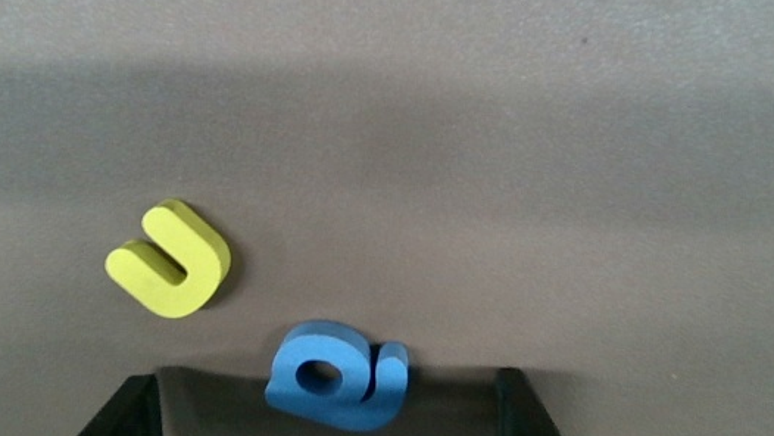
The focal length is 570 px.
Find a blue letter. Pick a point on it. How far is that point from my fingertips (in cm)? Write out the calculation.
Where the fingertips would meet: pixel (329, 380), depth ≈ 16.4 cm
Blue letter: pixel (334, 377), depth ≈ 14.5 cm
Ahead = object depth - fingertip depth = 14.5 - 16.4 = -1.9 cm
Right of the fingertips ≈ 0.3 cm
Down from the fingertips ≈ -0.8 cm
Straight-line distance = √(ahead² + right² + down²) = √((-1.9)² + 0.3² + (-0.8)²) = 2.1 cm
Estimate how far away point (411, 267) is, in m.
0.14
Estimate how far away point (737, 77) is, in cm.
12.4
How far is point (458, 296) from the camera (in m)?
0.14
